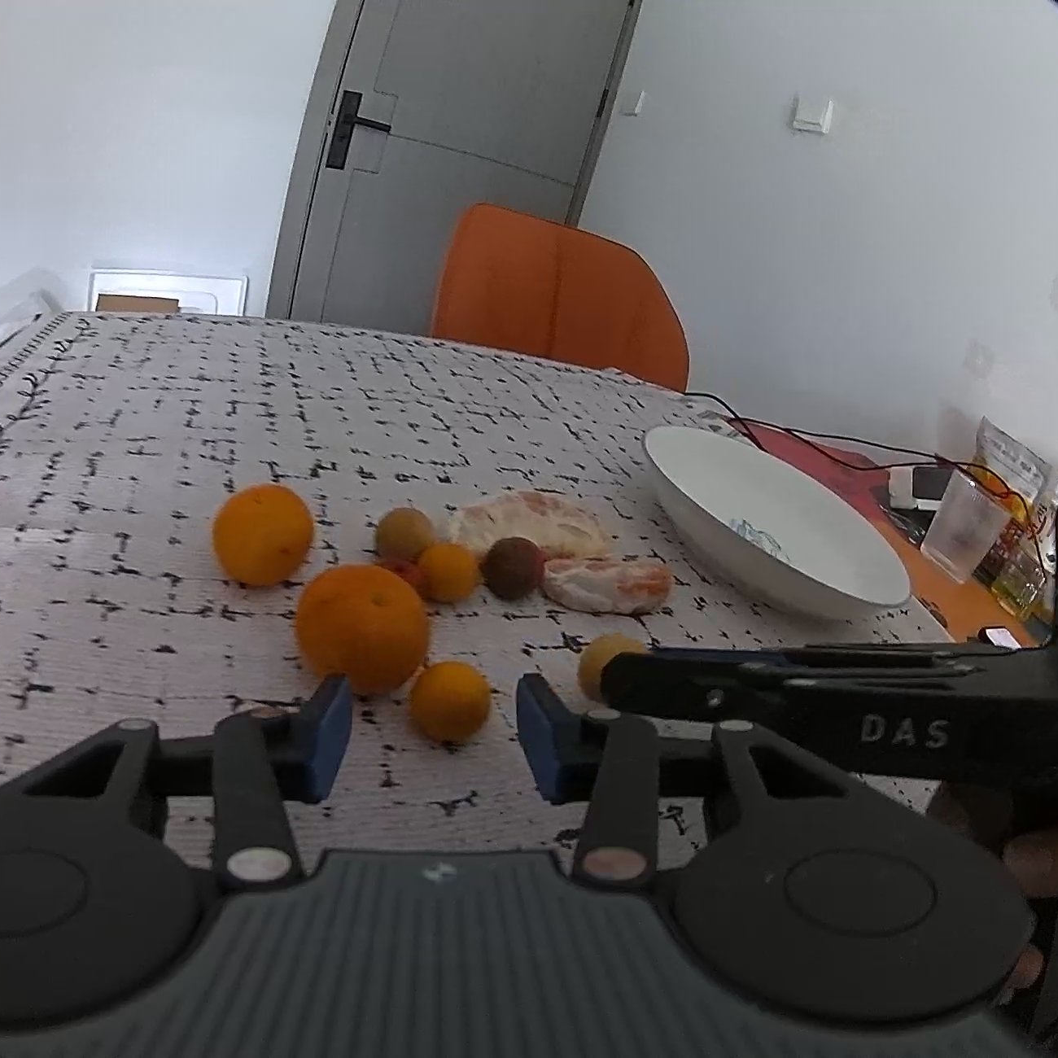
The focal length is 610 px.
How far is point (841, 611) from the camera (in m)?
0.271
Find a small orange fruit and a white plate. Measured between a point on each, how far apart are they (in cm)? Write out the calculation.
Small orange fruit: at (360, 618), depth ≈ 17.5 cm
White plate: at (784, 538), depth ≈ 37.9 cm
Offset across the image ≈ 26.9 cm
Depth offset = 37.9 - 17.5 = 20.4 cm
Total distance = sqrt(offset across the image^2 + depth offset^2) = sqrt(26.9^2 + 20.4^2) = 33.8 cm
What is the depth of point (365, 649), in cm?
17.5
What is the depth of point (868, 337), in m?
0.831
